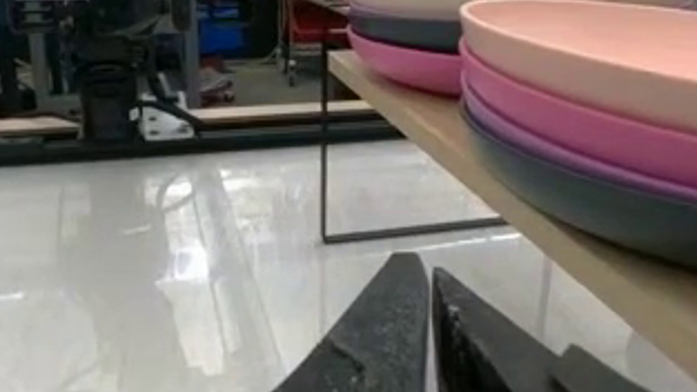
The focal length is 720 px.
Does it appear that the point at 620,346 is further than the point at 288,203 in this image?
No

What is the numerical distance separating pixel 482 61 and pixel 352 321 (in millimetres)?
143

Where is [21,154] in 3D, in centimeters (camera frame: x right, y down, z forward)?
(-30.3, -3.8, 66.5)

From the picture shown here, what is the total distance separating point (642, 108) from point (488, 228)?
40.4 centimetres

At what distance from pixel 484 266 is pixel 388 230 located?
80 mm

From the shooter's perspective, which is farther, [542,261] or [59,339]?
[542,261]

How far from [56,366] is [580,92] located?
1.070 feet

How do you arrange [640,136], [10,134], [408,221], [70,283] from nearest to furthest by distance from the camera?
1. [640,136]
2. [70,283]
3. [408,221]
4. [10,134]

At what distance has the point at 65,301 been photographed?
1.485 feet

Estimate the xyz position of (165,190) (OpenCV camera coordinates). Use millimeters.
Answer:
(-157, -5, 622)

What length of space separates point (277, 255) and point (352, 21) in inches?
7.78

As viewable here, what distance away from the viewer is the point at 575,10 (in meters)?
0.301

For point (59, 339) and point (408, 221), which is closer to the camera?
point (59, 339)

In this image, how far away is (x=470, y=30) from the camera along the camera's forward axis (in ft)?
0.716

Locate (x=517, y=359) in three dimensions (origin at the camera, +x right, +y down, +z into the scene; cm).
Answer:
(1.7, 1.6, 7.3)

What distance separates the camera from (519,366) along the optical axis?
2.81 inches

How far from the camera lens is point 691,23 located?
316 millimetres

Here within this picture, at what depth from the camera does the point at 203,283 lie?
18.84 inches

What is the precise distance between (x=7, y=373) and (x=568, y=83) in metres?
0.336

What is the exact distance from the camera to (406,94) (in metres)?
0.366

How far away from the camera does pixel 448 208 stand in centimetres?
60.1

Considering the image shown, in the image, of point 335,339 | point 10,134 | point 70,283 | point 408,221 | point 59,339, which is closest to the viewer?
point 335,339

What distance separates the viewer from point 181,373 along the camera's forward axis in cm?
39.4
